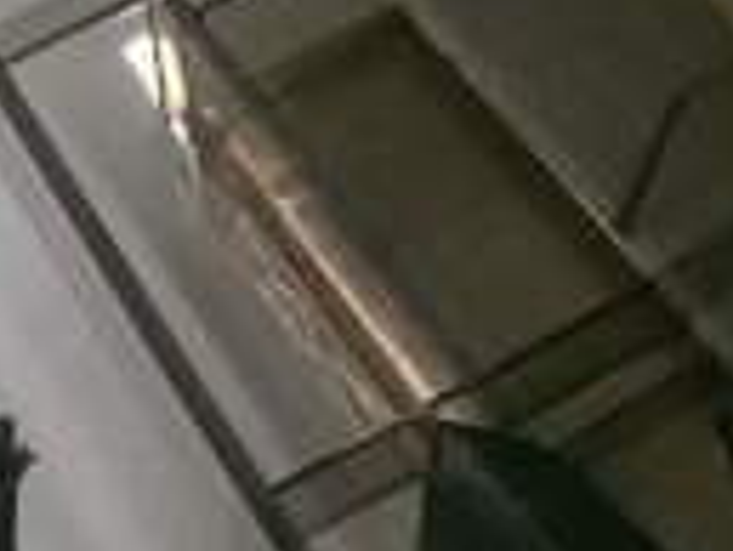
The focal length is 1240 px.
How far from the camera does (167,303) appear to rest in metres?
0.179

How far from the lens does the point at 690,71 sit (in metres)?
0.087

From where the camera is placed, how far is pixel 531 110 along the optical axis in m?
0.106

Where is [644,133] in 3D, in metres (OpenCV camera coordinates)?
(0.019, -0.010, 0.095)

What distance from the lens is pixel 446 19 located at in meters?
0.111

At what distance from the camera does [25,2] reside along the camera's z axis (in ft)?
0.483

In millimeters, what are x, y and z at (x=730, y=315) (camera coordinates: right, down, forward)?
(25, 3, 96)

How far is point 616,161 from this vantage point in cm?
9.9

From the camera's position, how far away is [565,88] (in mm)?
101

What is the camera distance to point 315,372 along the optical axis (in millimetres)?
175

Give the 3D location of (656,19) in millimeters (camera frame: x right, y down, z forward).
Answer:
(18, -16, 88)

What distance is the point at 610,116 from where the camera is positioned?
97mm
